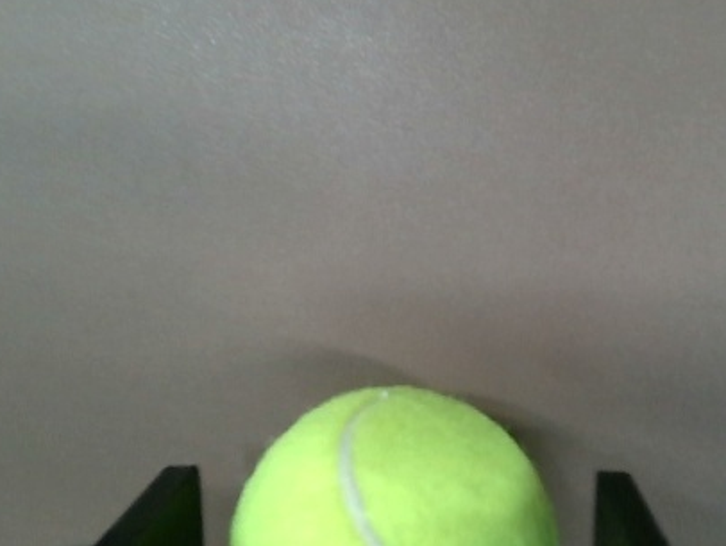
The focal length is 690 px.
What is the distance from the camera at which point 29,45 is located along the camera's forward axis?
7.29 inches

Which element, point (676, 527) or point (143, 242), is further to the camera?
point (143, 242)

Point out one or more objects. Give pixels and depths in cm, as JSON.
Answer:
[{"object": "ball", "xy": [394, 523], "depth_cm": 12.2}]

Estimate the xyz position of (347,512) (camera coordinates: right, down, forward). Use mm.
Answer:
(-2, 42, 124)

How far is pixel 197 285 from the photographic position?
0.182 m

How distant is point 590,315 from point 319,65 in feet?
0.295

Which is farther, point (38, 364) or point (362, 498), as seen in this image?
point (38, 364)

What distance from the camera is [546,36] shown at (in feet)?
0.517

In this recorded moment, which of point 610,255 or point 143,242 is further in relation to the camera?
point 143,242

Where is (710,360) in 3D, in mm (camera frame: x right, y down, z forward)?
(82, 21, 156)

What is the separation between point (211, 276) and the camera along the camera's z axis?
0.181 meters

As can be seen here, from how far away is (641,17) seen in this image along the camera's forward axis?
0.152 meters

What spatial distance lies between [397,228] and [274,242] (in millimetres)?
31

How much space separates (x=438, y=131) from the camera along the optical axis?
16.5 cm

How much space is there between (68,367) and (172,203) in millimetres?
52

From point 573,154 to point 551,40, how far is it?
0.028 meters

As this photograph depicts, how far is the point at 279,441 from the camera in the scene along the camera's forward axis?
143 mm

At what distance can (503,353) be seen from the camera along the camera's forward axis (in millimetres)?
167
